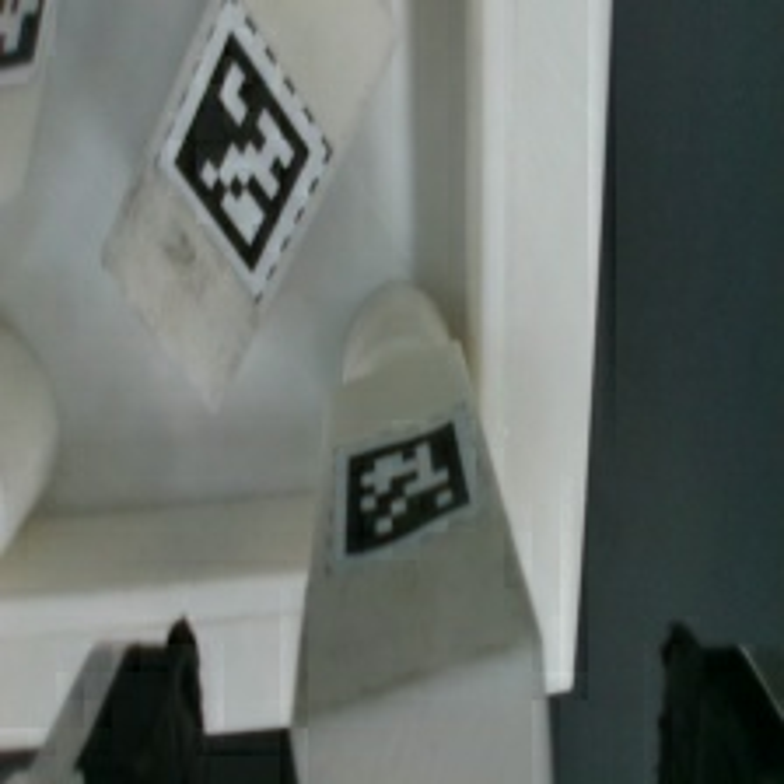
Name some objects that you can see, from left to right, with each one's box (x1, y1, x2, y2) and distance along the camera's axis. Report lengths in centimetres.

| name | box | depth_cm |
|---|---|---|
| white bottle | [0, 326, 60, 553] | 14.8 |
| white box | [0, 0, 609, 693] | 13.9 |
| white bottle | [0, 0, 56, 203] | 13.0 |
| white bottle | [294, 287, 553, 784] | 7.1 |

